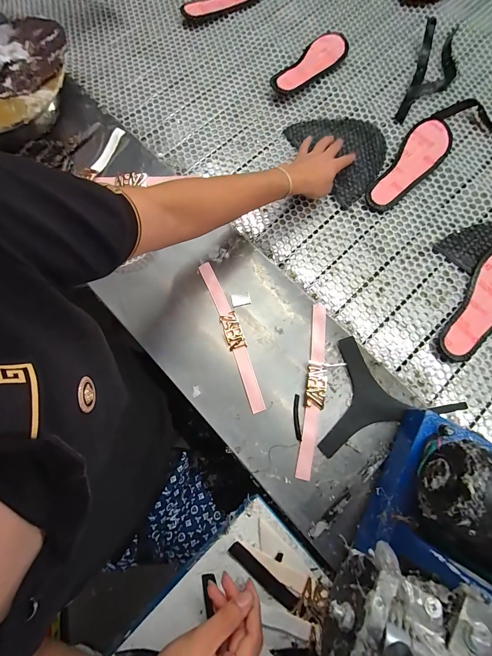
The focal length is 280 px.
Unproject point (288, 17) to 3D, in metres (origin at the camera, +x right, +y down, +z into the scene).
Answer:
(0.099, -0.715, 0.643)

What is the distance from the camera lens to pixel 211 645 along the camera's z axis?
263mm

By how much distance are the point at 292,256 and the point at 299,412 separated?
0.886 ft

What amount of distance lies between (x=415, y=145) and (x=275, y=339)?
470 millimetres

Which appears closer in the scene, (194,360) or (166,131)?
(194,360)

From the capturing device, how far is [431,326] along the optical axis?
1.515ft

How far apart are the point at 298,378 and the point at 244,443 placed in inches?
4.85

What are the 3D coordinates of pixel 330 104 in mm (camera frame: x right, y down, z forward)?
(174, -461, 577)

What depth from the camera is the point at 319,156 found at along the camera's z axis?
0.478 metres

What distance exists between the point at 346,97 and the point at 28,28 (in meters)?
0.611

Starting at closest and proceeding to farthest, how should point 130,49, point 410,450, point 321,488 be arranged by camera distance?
point 410,450 < point 321,488 < point 130,49

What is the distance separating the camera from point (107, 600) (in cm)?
99.6

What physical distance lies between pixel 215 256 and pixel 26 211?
32.2 centimetres

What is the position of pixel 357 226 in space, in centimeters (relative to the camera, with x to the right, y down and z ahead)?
(20.4, -18.6, 51.1)

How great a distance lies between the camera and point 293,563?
1.200ft

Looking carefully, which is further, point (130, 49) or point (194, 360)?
point (130, 49)

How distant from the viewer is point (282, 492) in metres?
0.386

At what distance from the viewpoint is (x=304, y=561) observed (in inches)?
14.58

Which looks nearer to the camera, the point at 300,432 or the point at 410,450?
the point at 410,450

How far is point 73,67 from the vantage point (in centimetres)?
61.3

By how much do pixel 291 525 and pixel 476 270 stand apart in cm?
49.8

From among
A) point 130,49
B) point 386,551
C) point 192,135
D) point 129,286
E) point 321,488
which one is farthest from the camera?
point 130,49

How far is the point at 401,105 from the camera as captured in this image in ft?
1.861
